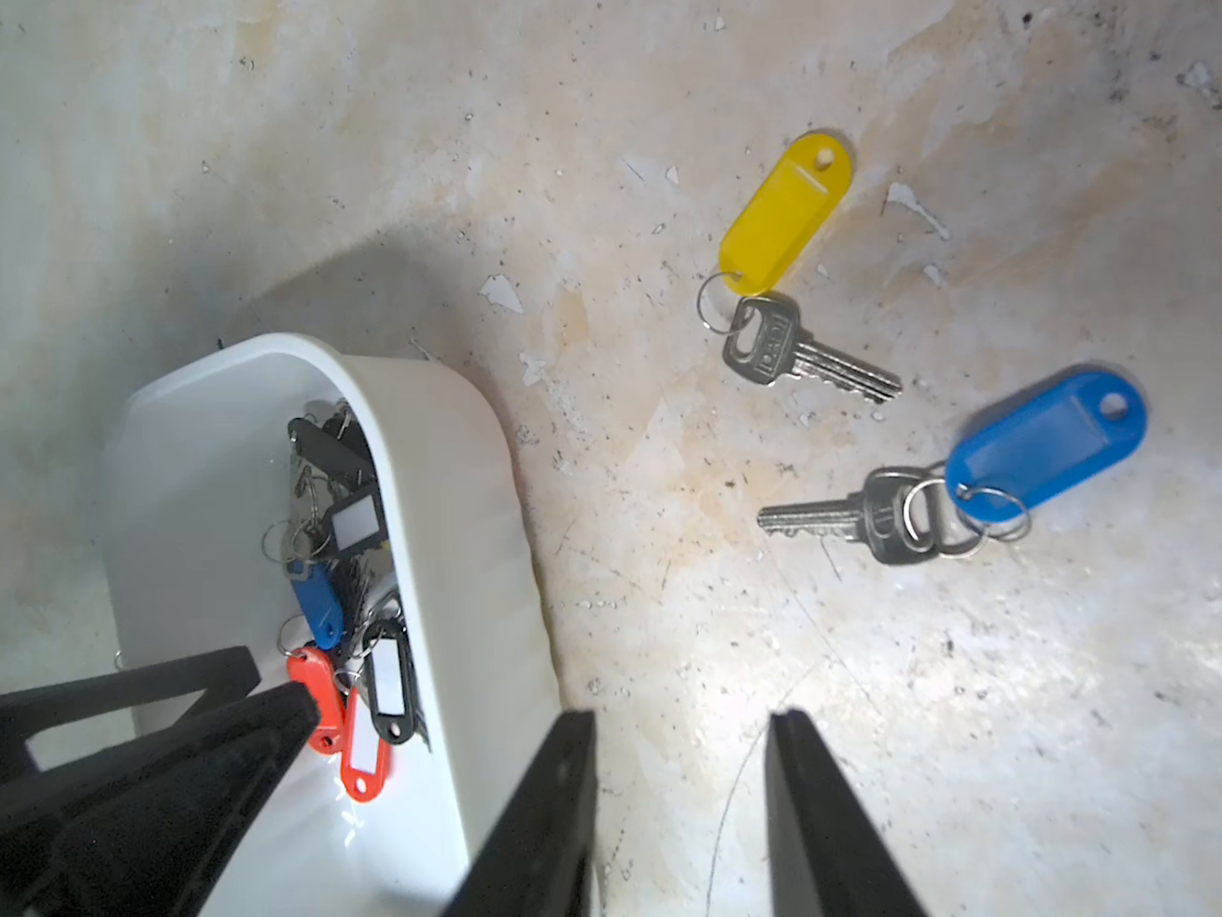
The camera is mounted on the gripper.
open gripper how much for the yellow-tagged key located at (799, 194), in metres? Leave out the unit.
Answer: 0.020
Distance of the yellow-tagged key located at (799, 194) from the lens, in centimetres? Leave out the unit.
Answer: 17.9
